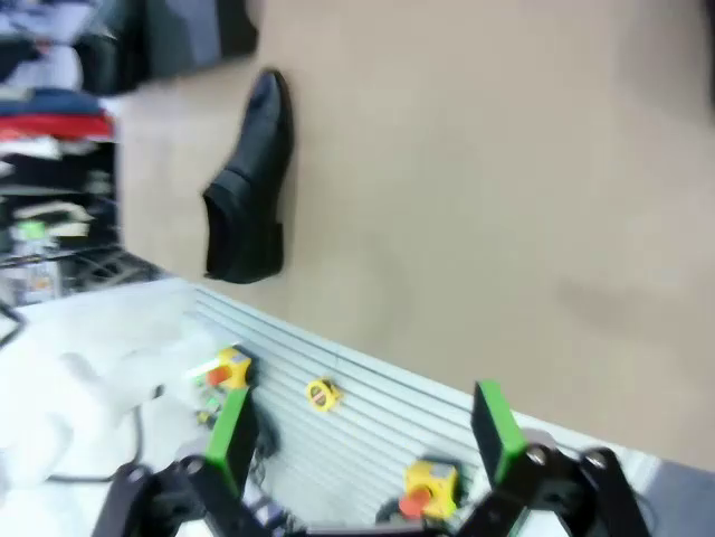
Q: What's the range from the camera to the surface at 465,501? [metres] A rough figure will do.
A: 0.57 m.
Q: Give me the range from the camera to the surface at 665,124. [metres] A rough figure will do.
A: 0.24 m.
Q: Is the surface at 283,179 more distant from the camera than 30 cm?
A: Yes.
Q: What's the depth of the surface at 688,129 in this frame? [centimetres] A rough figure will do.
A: 23 cm.
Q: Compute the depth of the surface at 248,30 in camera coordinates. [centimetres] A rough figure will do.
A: 47 cm.
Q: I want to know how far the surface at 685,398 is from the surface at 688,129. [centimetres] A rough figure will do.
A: 23 cm.
